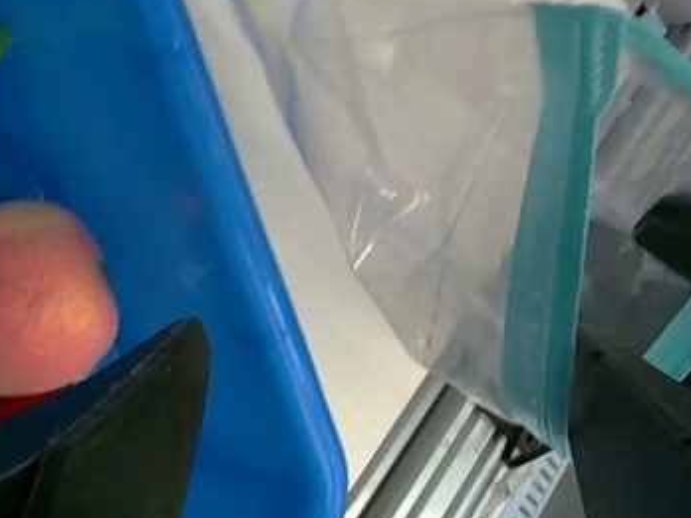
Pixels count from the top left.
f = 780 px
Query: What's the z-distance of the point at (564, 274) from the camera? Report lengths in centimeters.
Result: approximately 14.9 centimeters
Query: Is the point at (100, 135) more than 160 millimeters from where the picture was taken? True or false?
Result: true
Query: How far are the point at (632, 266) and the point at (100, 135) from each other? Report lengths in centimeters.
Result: approximately 21.1 centimeters
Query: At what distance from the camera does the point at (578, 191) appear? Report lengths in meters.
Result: approximately 0.150 meters
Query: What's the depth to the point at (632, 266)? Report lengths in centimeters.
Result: approximately 21.1 centimeters
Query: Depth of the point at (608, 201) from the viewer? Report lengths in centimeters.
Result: approximately 20.2 centimeters
